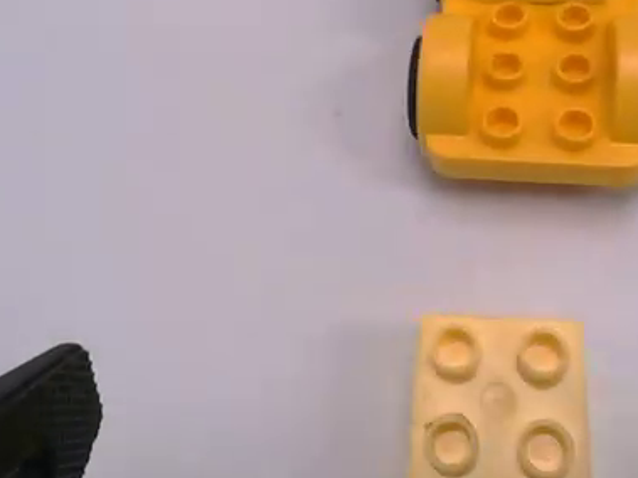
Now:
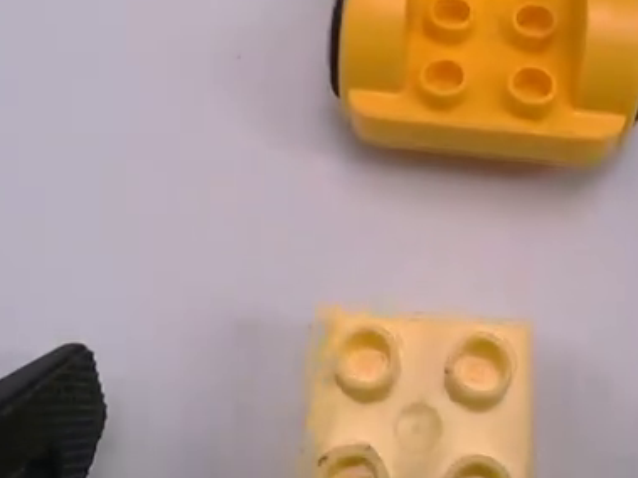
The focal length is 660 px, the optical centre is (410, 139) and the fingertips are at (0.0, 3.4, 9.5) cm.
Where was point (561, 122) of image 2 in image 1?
[601, 152]
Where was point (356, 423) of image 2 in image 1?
[450, 397]
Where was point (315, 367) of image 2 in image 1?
[416, 357]
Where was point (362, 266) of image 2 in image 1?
[444, 276]
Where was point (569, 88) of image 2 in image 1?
[607, 124]
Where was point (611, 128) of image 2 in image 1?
out of view
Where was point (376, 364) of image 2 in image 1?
[463, 353]
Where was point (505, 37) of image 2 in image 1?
[552, 83]
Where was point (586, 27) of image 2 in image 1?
[618, 74]
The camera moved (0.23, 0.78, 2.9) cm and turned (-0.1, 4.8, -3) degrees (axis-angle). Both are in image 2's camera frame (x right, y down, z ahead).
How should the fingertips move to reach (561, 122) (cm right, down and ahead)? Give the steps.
In image 1: (601, 152)
Lens distortion: small
Corrected for the turn = (601, 152) rotated by (0.1, -4.8, 3) degrees = (541, 159)
Disparity in y = 159 - 122 = 37 px
Pixels from centre = 159 - 139 = 20 px
Depth = (focal length · move down - pixels from centre · move ahead) / disparity = (660 · 0.78 - 20 · 2.9) / 37 = (514.8 - 58) / 37 = 456.8 / 37 = 12.3 cm
Right of the camera = (x - centre x) · depth / focal length = (561 - 410) · 12.3 / 660 = 2.8 cm
Down from the camera = (y - centre y) · depth / focal length = (122 - 139) · 12.3 / 660 = -0.3 cm
Offset = (right, down, depth) - fingertips = (2.8, -0.3, 12.3) - (0.0, 3.4, 9.5) = (2.8, -3.7, 2.8) cm
Is that point where the fingertips would close? no
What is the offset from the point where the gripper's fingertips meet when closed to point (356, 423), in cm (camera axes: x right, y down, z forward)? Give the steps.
In image 1: (450, 397)
Lens distortion: small
Corrected for the turn = (450, 397) rotated by (0.1, -4.8, 3) degrees = (381, 396)
Disparity in y = 396 - 423 = -27 px
Pixels from centre = 396 - 139 = 257 px
Depth = (focal length · move down - pixels from centre · move ahead) / disparity = (660 · 0.78 - 257 · 2.9) / (-27) = (514.8 - 745.3) / (-27) = -230.5 / (-27) = 8.5 cm
Right of the camera = (x - centre x) · depth / focal length = (356 - 410) · 8.5 / 660 = -0.7 cm
Down from the camera = (y - centre y) · depth / focal length = (423 - 139) · 8.5 / 660 = 3.7 cm
Offset = (right, down, depth) - fingertips = (-0.7, 3.7, 8.5) - (0.0, 3.4, 9.5) = (-0.7, 0.3, -1.0) cm
Is that point where the fingertips would close? yes
